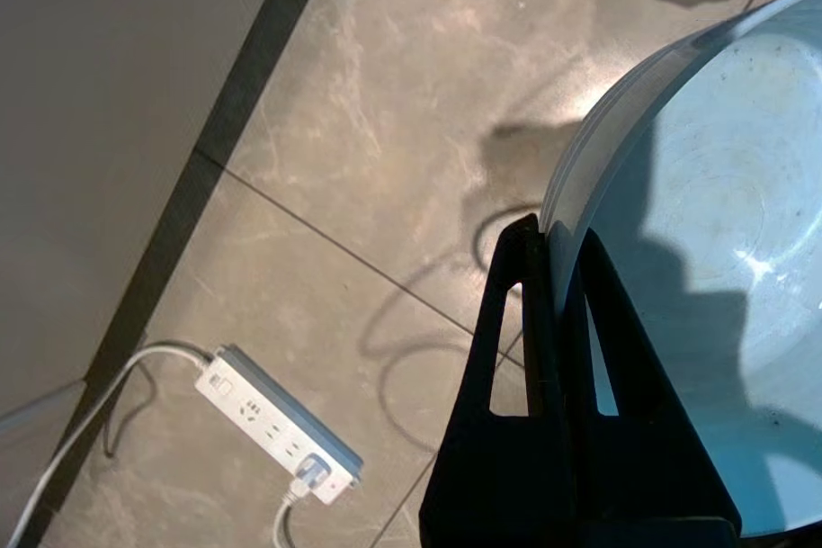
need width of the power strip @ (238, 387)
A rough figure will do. roughly 7 cm
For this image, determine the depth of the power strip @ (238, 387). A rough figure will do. roughly 69 cm
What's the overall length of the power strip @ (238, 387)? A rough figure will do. roughly 22 cm
